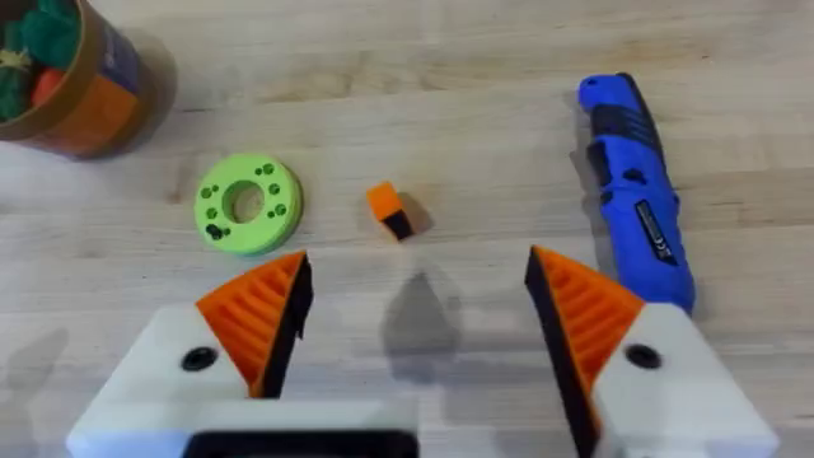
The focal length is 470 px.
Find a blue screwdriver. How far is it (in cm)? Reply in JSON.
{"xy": [626, 153], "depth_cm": 35.0}
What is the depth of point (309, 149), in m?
0.419
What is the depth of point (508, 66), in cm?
41.2
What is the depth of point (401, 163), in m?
0.407
